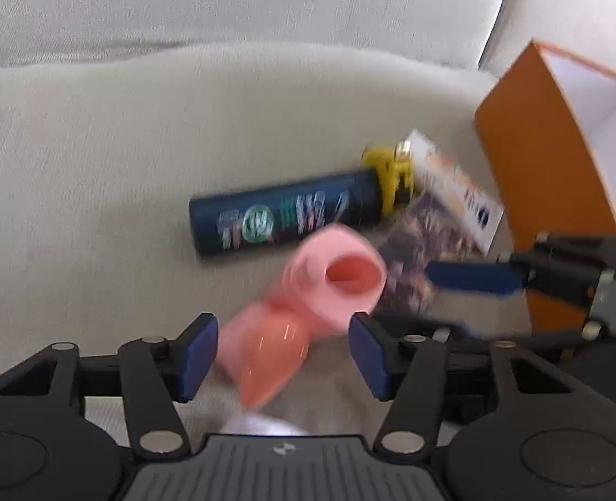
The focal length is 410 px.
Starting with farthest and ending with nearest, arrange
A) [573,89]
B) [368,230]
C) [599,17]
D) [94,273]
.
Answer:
[599,17], [573,89], [368,230], [94,273]

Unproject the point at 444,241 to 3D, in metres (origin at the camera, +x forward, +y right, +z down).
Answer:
(0.282, 0.098, -0.005)

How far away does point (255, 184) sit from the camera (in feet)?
0.939

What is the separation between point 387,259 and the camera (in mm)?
263

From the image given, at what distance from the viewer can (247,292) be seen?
0.252m

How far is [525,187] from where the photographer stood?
0.315 metres

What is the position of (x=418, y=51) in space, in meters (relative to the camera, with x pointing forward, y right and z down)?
(0.445, 0.138, -0.242)

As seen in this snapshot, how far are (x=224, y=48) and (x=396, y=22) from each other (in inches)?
8.02

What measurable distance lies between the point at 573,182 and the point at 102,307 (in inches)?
13.40

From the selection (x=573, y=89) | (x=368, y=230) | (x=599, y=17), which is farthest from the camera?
(x=599, y=17)

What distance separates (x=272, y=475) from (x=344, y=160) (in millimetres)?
283

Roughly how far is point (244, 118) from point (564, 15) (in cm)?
53.2

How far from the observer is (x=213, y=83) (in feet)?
1.047

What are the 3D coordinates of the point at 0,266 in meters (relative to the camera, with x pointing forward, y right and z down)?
(0.213, -0.202, 0.015)

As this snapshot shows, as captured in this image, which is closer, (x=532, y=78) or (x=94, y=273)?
(x=94, y=273)

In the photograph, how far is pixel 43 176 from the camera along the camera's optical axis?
0.245 meters

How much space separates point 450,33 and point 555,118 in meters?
0.234

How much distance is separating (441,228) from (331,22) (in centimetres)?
26.0

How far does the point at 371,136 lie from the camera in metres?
0.335

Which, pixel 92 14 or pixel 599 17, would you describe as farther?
pixel 599 17

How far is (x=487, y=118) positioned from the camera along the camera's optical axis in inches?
14.31

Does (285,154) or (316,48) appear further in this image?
(316,48)

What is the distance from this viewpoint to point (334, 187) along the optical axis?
25.7 centimetres
